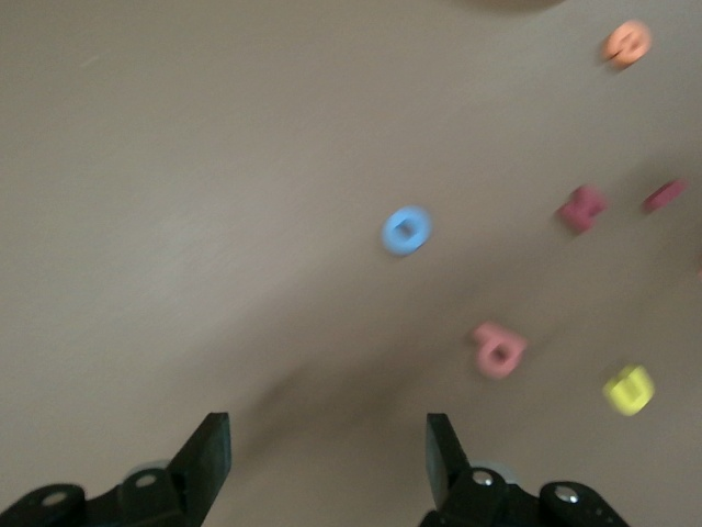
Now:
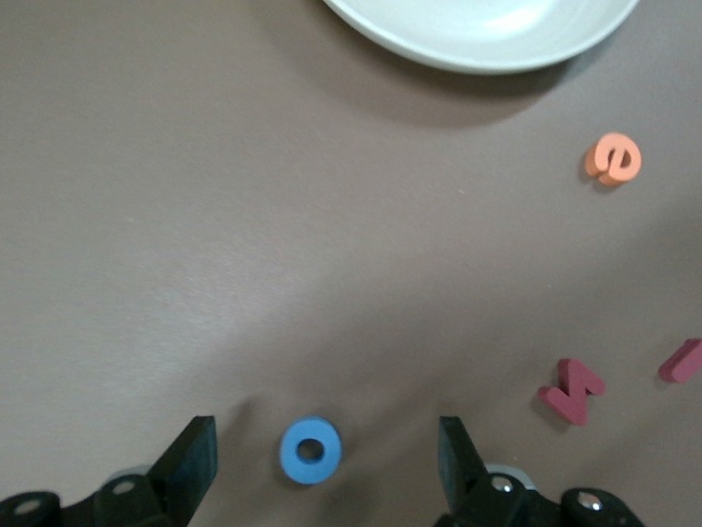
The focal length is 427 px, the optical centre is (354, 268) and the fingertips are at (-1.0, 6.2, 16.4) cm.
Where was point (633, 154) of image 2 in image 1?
[643, 39]
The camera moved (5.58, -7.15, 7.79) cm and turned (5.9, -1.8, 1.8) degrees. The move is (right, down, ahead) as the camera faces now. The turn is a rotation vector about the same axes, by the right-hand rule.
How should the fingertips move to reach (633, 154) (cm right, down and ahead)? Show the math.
Match in image 1: (643, 39)
Lens distortion: small
With the camera's turn undone = (643, 39) rotated by (-5.9, 1.8, -1.8) degrees = (642, 80)
Shift in y = 80 - 154 = -74 px
Pixels from centre = 80 - 268 = -188 px
Depth = (focal length · move down - pixels from centre · move ahead) / shift = (427 · (-7.15) - (-188) · 7.79) / (-74) = (-3053.05 - (-1464.52)) / (-74) = -1588.53 / (-74) = 21.5 cm
Right of the camera ≈ 14.2 cm
Down from the camera ≈ -5.8 cm
Offset = (right, down, depth) - fingertips = (14.2, -5.8, 21.5) - (-1.0, 6.2, 16.4) = (15.2, -12.0, 5.1) cm
Between the fingers? no
